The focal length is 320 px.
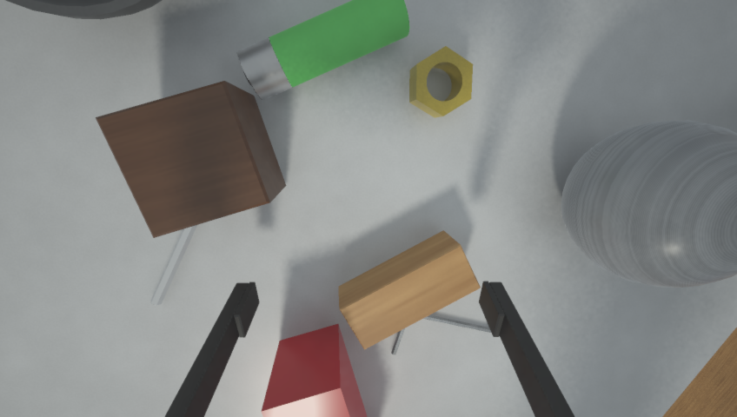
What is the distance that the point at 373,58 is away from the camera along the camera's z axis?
151 millimetres

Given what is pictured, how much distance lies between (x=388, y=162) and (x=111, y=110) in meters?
0.13

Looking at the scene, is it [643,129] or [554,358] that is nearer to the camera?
[643,129]

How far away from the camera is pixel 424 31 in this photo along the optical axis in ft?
0.49

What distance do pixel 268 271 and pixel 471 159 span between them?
0.12 m

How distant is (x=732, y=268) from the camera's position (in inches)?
4.55

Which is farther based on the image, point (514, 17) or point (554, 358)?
point (554, 358)

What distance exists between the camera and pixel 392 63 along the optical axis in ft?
0.50

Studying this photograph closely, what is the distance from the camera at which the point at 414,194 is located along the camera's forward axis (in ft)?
0.55

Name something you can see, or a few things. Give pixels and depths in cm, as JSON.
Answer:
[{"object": "nut", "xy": [457, 78], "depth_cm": 14.9}, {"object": "hex key", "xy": [442, 321], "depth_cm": 18.3}, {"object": "cube", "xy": [194, 156], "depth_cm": 11.0}, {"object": "block", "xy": [406, 288], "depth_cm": 15.2}, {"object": "battery", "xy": [322, 44], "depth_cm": 12.8}]

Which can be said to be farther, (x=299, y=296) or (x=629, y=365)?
(x=629, y=365)

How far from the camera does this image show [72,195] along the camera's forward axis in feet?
0.49

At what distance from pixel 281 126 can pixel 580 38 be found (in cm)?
15.3

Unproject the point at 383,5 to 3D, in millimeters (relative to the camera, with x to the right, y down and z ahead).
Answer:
(6, -80, 127)

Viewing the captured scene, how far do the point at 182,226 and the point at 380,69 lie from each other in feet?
0.36

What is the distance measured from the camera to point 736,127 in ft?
0.59

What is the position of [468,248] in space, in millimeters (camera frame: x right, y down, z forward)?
(55, 22, 177)

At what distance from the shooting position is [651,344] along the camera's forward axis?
207mm
